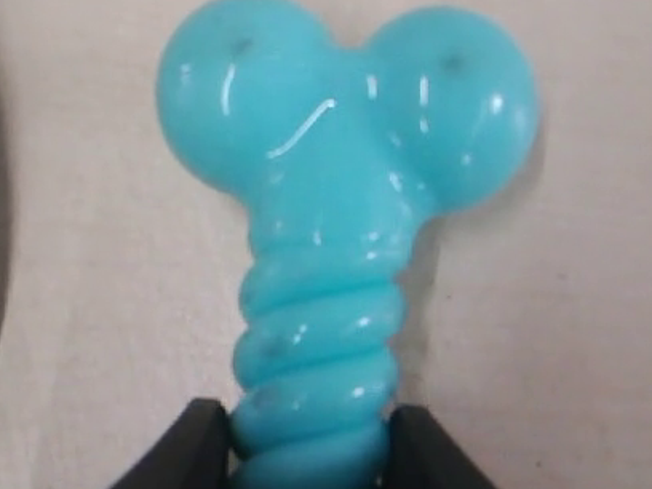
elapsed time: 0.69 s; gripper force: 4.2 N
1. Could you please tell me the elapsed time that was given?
0.69 s
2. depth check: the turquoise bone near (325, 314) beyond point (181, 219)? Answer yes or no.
No.
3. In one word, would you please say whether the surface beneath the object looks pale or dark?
Pale
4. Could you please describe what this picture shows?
A shiny turquoise bone-shaped toy with a spiral-ridged shaft lies on a pale surface, with two dark gripper fingers at the bottom edge of the view.
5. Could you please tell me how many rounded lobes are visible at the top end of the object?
Two lobes
